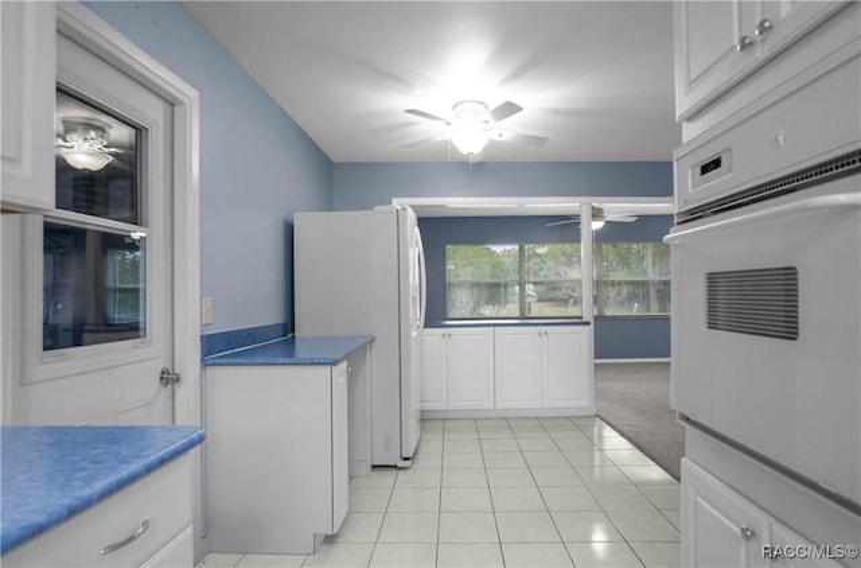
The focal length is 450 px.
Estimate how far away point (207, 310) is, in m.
2.15
